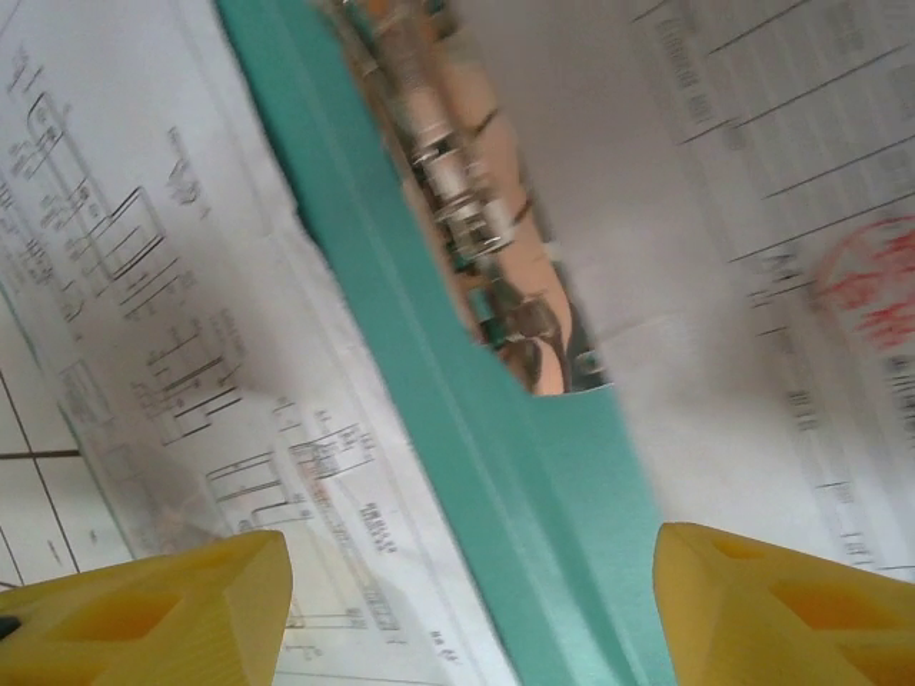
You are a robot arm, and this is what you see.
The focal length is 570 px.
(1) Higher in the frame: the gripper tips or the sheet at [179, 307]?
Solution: In the frame, the sheet at [179, 307] appears higher than the gripper tips.
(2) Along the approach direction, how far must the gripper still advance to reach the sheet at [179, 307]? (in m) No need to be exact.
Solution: That'd be 0.13 m.
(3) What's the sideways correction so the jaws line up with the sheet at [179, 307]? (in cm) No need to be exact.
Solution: 11 cm to the left, more or less.
